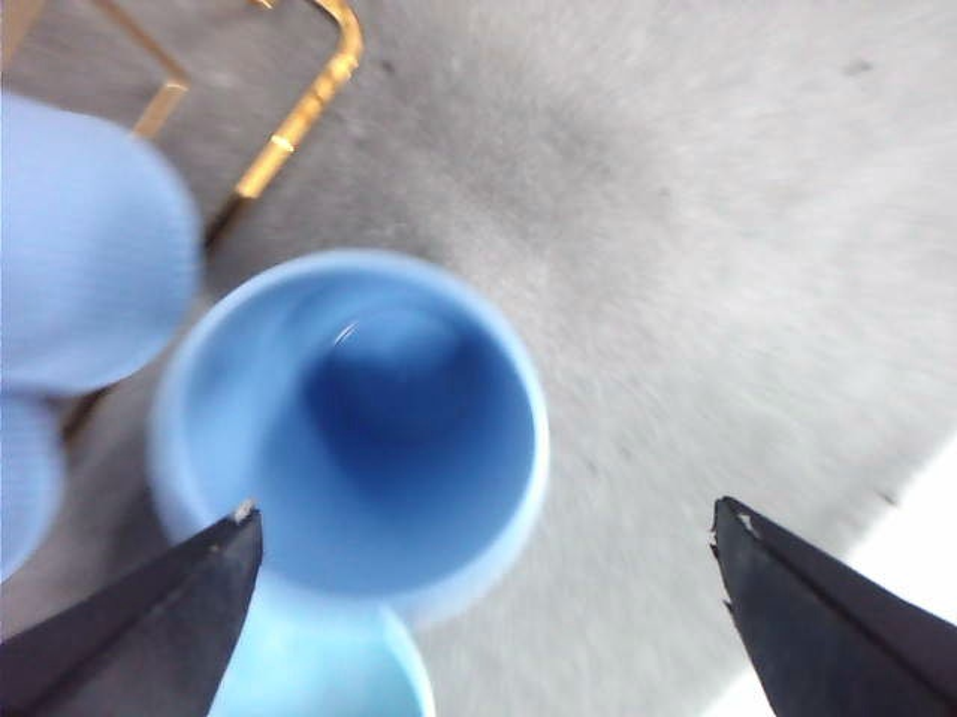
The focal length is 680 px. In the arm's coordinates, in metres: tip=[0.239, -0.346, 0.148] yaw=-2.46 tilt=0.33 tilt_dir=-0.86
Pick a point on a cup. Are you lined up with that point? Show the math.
Cup: pixel (352, 405)
Going straight down, the gripper lands at: (495, 426)
Gap right in the image ≈ -0.053 m
Gap up in the image ≈ 0.009 m
Image right, in the arm's axes = (cos(yaw), sin(yaw)) = (cos(-2.46), sin(-2.46)) = (-0.777, -0.630)
Image up, in the arm's axes = (-sin(yaw), cos(yaw)) = (0.630, -0.777)
Move = gap right × image right + gap up × image up = -0.053 × (-0.777, -0.630) + 0.009 × (0.630, -0.777) = (0.047, 0.026) m
Target = tip + move = (0.239, -0.346) + (0.047, 0.026) = (0.286, -0.320) m
Distance to move = √(0.047² + 0.026²) = 0.054 m
Lined up (within 0.02 m)? 0.054 ≥ 0.02, so no
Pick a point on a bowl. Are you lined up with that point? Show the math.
Bowl: pixel (322, 674)
Going straight down, the gripper lands at: (495, 426)
Gap right in the image ≈ -0.066 m
Gap up in the image ≈ -0.094 m
Image right, in the arm's axes = (cos(yaw), sin(yaw)) = (cos(-2.46), sin(-2.46)) = (-0.777, -0.630)
Image up, in the arm's axes = (-sin(yaw), cos(yaw)) = (0.630, -0.777)
Move = gap right × image right + gap up × image up = -0.066 × (-0.777, -0.630) + (-0.094) × (0.630, -0.777) = (-0.008, 0.115) m
Target = tip + move = (0.239, -0.346) + (-0.008, 0.115) = (0.231, -0.231) m
Distance to move = √((-0.008)² + 0.115²) = 0.115 m
Lined up (within 0.02 m)? 0.115 ≥ 0.02, so no
